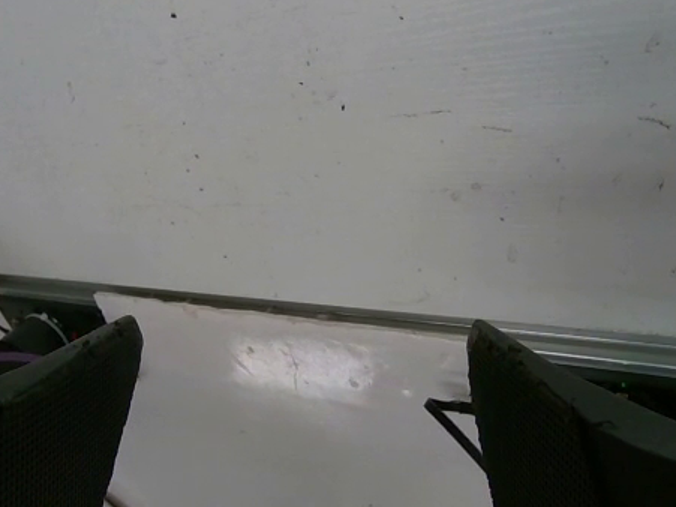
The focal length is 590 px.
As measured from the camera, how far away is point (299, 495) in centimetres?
69.0

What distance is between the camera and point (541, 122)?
0.329 m

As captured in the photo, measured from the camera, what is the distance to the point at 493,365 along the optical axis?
0.414ft

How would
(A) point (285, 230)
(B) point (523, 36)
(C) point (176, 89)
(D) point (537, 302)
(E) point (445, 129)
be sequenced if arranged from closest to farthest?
(B) point (523, 36), (E) point (445, 129), (D) point (537, 302), (C) point (176, 89), (A) point (285, 230)

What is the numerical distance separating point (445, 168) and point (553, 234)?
78 mm

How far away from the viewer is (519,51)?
0.313 meters

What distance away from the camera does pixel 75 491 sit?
0.353 ft

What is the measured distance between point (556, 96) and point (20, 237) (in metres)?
0.564

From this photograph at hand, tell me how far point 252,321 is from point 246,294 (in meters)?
0.028

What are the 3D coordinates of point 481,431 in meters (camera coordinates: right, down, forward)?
(0.033, 0.041, 0.135)

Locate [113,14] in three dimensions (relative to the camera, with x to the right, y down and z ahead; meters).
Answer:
(-0.158, -0.168, 0.411)

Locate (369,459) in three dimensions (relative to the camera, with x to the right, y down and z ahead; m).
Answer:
(0.031, 0.206, 0.581)

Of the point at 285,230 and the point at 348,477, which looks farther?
the point at 348,477

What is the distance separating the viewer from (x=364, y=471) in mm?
598

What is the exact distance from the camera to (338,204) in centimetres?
42.1

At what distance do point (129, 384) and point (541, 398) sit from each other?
0.308ft

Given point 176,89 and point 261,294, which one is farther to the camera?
point 261,294

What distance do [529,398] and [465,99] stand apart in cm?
26.4

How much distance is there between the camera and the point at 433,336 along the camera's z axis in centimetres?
44.7

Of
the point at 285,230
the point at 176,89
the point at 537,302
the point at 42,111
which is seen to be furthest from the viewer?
the point at 42,111

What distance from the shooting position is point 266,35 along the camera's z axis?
370 mm

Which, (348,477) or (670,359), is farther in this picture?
(348,477)

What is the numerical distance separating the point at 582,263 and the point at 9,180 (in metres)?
0.530
